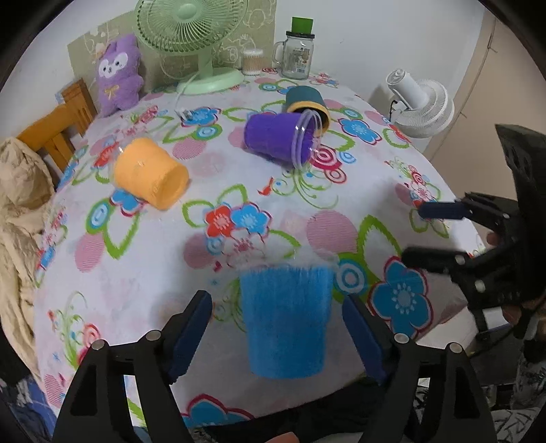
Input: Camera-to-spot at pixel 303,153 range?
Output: About 261 millimetres
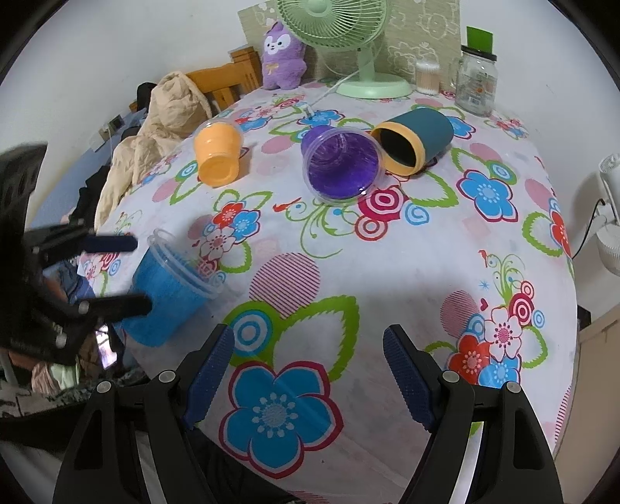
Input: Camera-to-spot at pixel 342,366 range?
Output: About 151 millimetres
